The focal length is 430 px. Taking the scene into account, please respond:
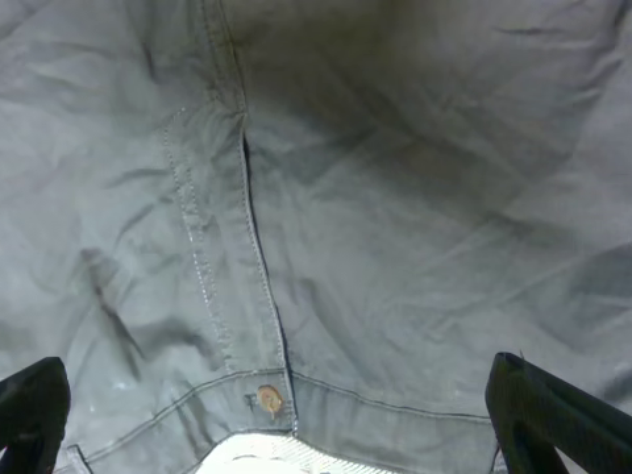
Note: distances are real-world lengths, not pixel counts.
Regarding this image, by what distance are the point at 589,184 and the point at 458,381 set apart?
0.118 meters

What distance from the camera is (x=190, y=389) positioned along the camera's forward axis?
0.808ft

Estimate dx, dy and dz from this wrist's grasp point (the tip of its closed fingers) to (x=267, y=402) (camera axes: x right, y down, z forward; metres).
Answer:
(-0.019, 0.063, 0.155)

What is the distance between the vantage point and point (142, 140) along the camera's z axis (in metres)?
0.228

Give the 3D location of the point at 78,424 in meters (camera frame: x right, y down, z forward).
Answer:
(-0.142, 0.112, 0.241)

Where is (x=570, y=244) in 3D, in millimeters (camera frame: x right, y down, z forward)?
(129, 4, 230)

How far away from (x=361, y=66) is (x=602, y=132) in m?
0.121

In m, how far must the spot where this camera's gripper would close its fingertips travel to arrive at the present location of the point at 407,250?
0.149

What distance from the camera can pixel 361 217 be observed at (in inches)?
9.06

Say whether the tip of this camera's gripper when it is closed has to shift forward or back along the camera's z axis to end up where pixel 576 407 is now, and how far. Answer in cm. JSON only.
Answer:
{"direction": "back", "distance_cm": 1.8}

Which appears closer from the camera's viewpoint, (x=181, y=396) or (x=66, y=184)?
(x=66, y=184)

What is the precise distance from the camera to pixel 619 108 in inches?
8.60

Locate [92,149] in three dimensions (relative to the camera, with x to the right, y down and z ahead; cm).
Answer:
(-12.4, -4.9, 22.5)

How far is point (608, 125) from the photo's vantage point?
0.219 meters

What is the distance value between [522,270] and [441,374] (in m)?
0.068

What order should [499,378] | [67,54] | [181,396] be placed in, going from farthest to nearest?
[181,396] → [67,54] → [499,378]

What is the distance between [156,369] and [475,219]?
19.7cm

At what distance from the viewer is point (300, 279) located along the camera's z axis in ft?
0.786

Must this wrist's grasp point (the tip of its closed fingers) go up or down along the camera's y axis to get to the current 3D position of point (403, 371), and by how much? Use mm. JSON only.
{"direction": "down", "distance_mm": 38}

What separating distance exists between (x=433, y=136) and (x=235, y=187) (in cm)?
10.8

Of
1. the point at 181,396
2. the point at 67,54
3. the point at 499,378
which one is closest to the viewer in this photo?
the point at 499,378

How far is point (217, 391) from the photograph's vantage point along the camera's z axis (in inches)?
9.76

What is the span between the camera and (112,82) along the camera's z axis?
222 millimetres

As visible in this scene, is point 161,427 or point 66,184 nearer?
point 66,184

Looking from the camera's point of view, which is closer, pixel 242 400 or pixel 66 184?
pixel 66 184

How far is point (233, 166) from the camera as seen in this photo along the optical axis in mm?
235

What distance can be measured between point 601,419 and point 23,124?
0.883 feet
